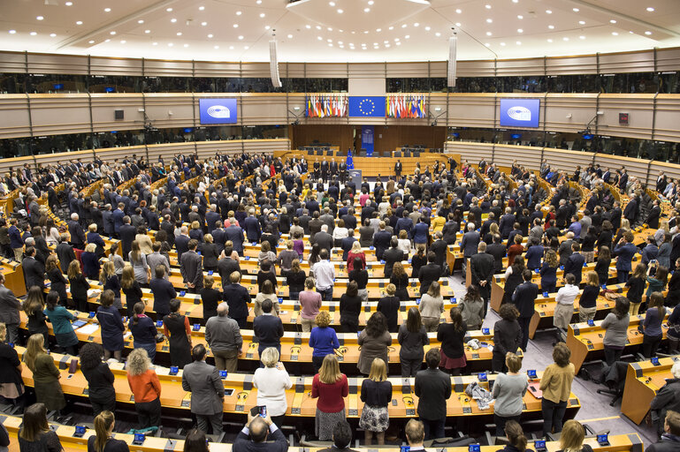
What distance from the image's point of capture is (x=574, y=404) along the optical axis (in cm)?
656

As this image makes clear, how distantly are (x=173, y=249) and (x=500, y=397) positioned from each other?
1052cm

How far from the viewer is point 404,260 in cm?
1161

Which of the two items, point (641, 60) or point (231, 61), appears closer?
point (641, 60)

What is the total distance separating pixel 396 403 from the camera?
21.3 ft

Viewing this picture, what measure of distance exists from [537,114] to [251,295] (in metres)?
23.5

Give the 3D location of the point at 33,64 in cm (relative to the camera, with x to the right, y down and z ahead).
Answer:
(-1519, -799, 2420)

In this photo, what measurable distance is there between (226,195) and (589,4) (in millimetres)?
13555

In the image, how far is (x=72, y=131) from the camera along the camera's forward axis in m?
26.0

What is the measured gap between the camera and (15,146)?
936 inches

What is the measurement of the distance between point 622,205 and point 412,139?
19.3 m

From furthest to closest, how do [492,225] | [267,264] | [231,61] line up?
[231,61] > [492,225] > [267,264]

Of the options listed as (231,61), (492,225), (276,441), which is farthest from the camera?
(231,61)

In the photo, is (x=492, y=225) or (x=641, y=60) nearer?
(x=492, y=225)

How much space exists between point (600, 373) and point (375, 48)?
23.4 meters

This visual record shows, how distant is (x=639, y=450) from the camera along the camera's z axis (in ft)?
18.2

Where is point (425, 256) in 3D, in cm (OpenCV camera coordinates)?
(189, 67, 1080)

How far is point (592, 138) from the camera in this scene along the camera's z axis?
84.5ft

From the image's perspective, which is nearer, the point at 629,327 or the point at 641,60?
the point at 629,327

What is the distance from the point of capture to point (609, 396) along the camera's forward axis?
321 inches

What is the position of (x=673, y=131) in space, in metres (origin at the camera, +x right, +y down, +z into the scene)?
(14.25, -4.03, 20.91)

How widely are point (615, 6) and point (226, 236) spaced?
13811 millimetres

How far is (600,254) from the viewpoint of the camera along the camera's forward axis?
33.0 ft
